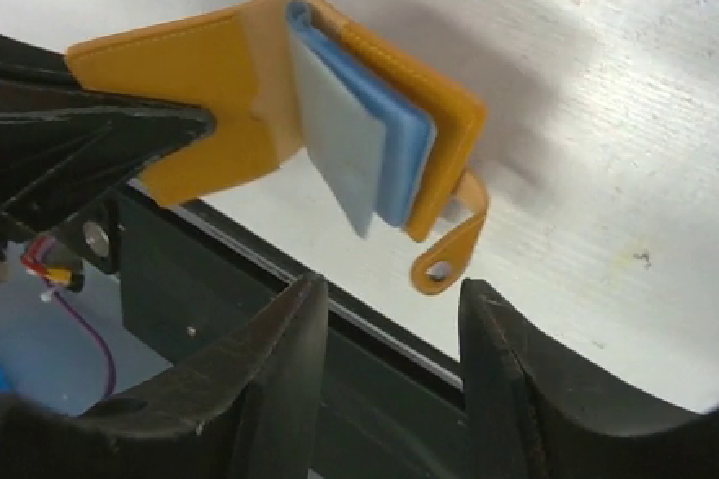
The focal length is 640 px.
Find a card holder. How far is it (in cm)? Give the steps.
Position in the image: (224, 61)
Edge pixels: (77, 44), (481, 181)
Apparent size = sqrt((481 - 77)**2 + (181 - 44)**2) = 427 px
True size ~ 15.1 cm
Distance from the camera = focal length * true size / apparent size = 640 * 15.1 / 427 = 22.6 cm
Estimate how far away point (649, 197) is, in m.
0.250
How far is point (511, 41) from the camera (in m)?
0.257
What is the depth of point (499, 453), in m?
0.091
